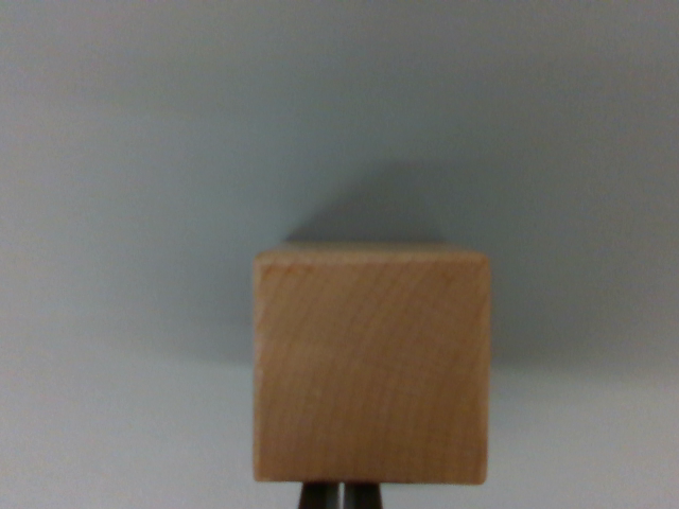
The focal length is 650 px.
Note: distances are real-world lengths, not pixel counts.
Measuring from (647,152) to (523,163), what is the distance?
0.029 m

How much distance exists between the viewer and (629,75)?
155 millimetres

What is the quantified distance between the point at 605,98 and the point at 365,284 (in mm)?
81

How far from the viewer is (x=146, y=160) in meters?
0.158

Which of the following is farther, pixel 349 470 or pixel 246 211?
pixel 246 211

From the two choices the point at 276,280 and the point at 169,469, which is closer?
the point at 276,280

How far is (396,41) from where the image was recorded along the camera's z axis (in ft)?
0.507

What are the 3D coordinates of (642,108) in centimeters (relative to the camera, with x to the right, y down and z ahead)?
(7.1, -3.6, 15.5)

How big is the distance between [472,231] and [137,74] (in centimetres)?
8.9

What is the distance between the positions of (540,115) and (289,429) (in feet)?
0.309

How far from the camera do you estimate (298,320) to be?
118 mm

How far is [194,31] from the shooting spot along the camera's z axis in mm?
155

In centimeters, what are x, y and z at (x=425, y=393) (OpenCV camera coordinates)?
(1.5, 2.4, 11.9)

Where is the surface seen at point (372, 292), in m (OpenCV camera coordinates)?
(0.005, 0.006, 0.117)

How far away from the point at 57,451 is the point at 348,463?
8.5cm

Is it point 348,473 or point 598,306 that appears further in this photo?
point 598,306

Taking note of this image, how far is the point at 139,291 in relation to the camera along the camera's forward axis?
16.1cm

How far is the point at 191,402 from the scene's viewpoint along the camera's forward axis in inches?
6.41

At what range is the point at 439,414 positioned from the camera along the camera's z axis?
0.391 feet

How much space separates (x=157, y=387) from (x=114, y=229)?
0.041 m

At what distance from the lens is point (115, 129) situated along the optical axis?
157mm
